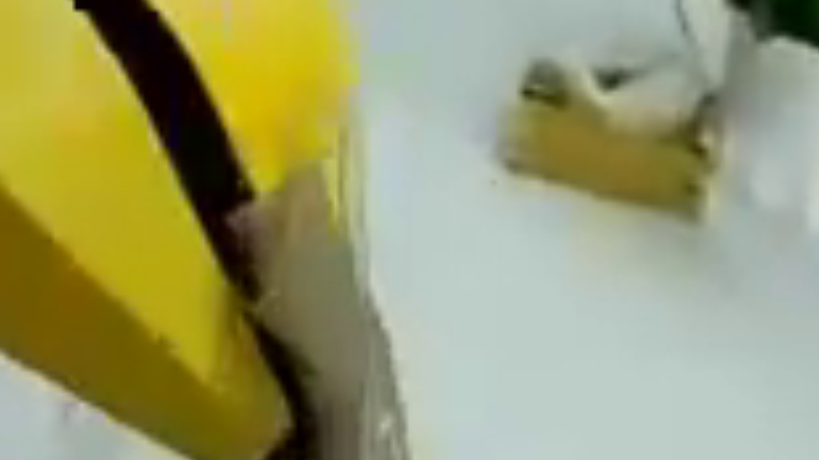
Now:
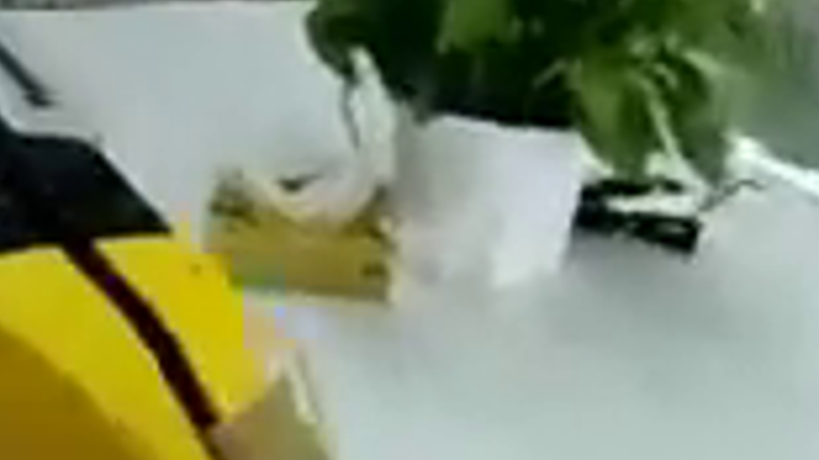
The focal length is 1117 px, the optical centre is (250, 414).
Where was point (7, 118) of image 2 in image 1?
moved
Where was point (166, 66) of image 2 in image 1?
out of view
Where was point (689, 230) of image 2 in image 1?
out of view
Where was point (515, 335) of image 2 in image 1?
out of view
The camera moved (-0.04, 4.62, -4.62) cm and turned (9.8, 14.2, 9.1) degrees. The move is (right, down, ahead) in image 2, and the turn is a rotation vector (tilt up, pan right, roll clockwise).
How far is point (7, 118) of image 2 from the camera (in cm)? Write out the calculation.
Same point in image 1: it moved, so can't triangulate
Depth ≈ 15.3 cm
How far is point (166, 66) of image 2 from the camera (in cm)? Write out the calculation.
Same point in image 1: out of view, so can't triangulate
Depth ≈ 142.8 cm
